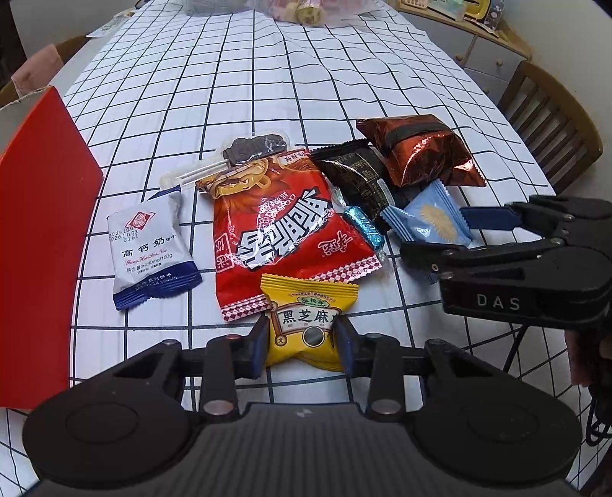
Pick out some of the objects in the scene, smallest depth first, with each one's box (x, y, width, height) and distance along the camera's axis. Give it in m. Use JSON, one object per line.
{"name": "white blue snack packet", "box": [107, 186, 95, 124], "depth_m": 0.167}
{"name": "red snack bag", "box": [196, 150, 185, 171], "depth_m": 0.176}
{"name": "blue wrapped candy", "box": [343, 206, 41, 46], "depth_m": 0.184}
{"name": "white blue snack packet", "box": [381, 179, 91, 67], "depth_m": 0.187}
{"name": "shiny brown snack packet", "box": [356, 115, 129, 72], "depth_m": 0.188}
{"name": "black snack packet", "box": [310, 139, 99, 94], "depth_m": 0.191}
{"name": "black snack packet", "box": [223, 134, 64, 32], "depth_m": 0.220}
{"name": "white drawer cabinet", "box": [400, 5, 131, 99], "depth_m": 0.633}

